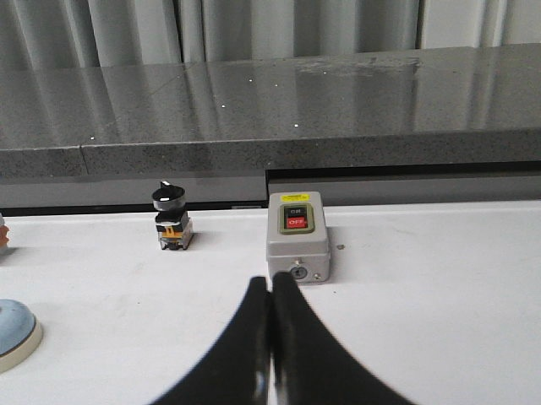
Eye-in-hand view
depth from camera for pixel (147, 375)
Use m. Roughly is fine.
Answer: 0.30 metres
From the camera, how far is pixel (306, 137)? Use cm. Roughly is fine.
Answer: 47 centimetres
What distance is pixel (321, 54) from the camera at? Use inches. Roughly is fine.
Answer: 43 inches
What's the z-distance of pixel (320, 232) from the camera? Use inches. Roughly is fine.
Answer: 15 inches
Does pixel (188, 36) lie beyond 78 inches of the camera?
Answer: no
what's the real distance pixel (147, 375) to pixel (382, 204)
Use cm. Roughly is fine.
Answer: 32 centimetres
